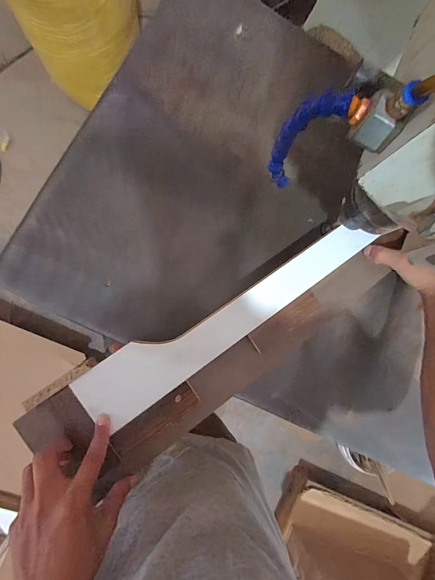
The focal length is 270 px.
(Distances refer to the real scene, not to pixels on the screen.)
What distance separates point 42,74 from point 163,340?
1552mm

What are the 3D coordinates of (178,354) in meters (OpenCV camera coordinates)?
(-0.049, 0.082, 0.338)

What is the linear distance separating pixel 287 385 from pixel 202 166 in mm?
344

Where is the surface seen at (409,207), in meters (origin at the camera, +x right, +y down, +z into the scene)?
(0.149, -0.064, 0.206)

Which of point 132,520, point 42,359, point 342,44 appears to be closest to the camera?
point 132,520

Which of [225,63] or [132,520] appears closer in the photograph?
[132,520]

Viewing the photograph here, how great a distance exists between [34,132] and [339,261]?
153.7 cm

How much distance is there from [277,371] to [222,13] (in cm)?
56.1

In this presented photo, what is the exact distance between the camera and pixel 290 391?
382 millimetres

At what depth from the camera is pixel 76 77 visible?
3.342 feet

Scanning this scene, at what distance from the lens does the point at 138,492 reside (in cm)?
35.9

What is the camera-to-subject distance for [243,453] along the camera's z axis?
51.8 cm

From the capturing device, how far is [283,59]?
43.9cm

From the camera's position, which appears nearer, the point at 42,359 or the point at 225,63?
the point at 225,63

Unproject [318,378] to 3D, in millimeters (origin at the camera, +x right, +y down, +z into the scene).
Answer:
(152, 132, 397)

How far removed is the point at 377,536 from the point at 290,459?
1.488 feet

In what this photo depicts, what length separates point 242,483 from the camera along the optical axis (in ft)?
1.297

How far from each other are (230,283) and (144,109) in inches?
11.05

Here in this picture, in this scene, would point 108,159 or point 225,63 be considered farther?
point 225,63

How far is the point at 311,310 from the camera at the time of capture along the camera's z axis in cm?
38.2

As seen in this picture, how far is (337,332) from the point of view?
411 mm

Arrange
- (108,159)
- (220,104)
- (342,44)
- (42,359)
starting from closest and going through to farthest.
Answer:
(108,159) < (220,104) < (342,44) < (42,359)

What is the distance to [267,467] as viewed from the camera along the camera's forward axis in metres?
1.340
